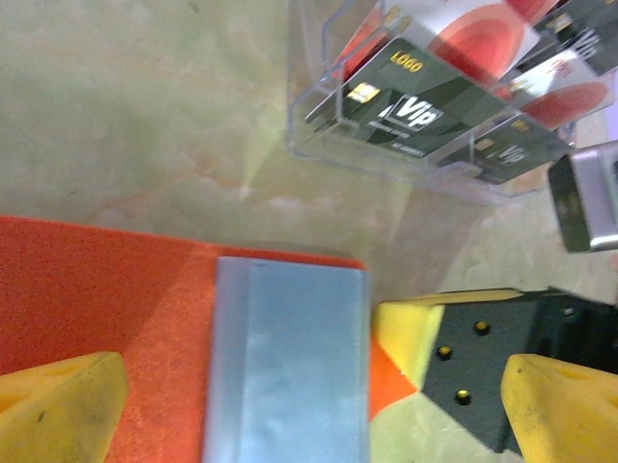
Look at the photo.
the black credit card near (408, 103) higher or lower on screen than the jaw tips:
higher
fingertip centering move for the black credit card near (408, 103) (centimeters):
4.1 right and 4.0 up
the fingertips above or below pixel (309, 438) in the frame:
above
